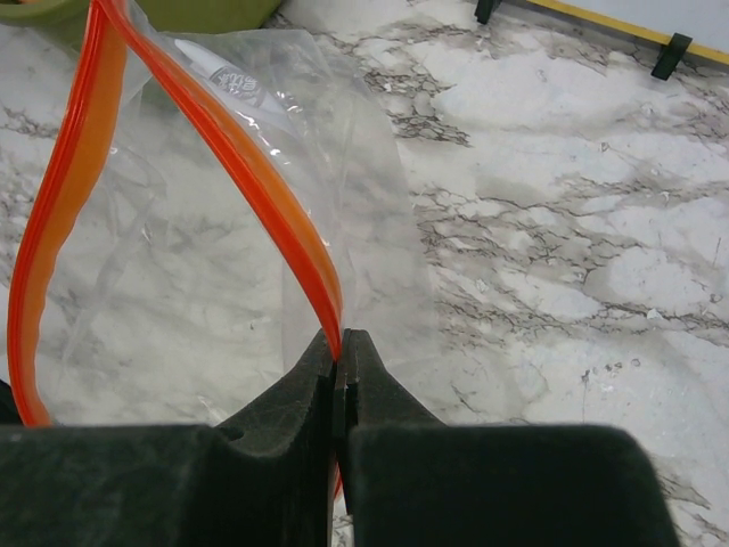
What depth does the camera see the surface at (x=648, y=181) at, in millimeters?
370

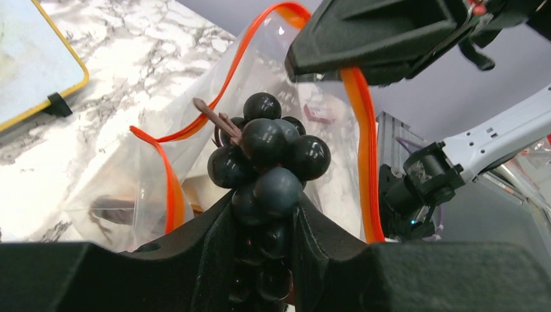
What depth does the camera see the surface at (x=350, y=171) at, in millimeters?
566

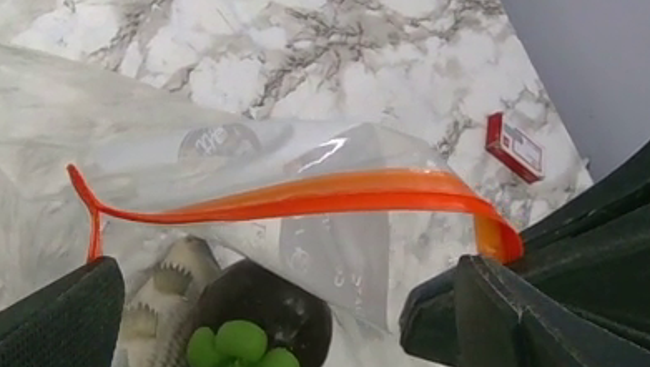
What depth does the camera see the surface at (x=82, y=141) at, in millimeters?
384

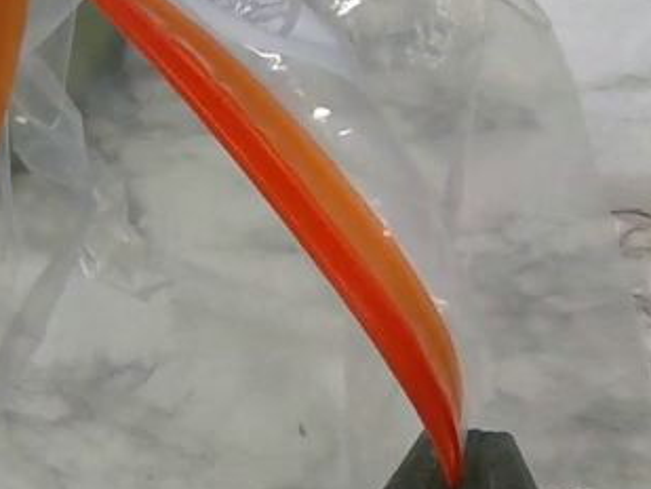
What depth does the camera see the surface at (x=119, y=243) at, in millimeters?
485

